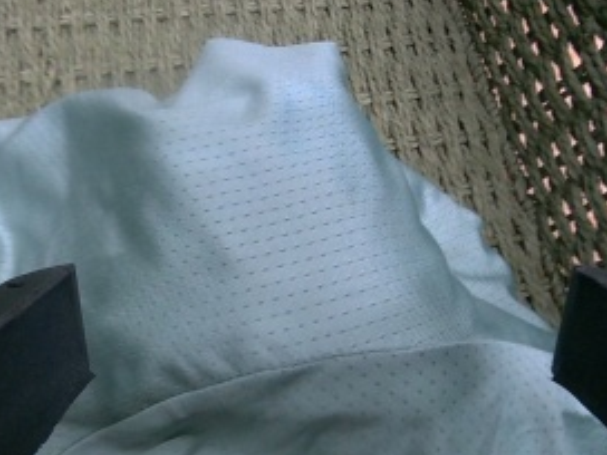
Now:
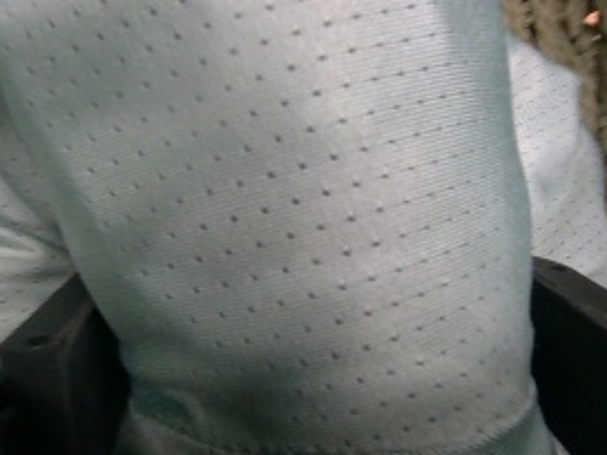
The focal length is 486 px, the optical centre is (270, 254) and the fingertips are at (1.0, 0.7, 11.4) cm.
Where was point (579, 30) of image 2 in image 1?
[524, 197]
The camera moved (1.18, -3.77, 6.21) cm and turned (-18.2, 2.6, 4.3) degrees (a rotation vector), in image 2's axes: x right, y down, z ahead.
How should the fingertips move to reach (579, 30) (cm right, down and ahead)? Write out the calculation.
Same point in image 1: (524, 197)
Lens distortion: small
Corrected for the turn = (524, 197) rotated by (18.2, -2.6, -4.3) degrees = (509, 12)
Shift in x = 509 − 579 = -70 px
Pixels from centre = 509 − 270 = 239 px
Depth = (focal length × move right − pixels from centre × move ahead) ÷ shift = (486 × 1.18 − 239 × 6.21) ÷ (-70) = (573.48 − 1484.19) ÷ (-70) = -910.71 ÷ (-70) = 13.0 cm
Right of the camera ≈ 8.4 cm
Down from the camera ≈ -6.1 cm
Offset = (right, down, depth) − fingertips = (8.4, -6.1, 13.0) − (1.0, 0.7, 11.4) = (7.4, -6.8, 1.6) cm
Between the fingers? no
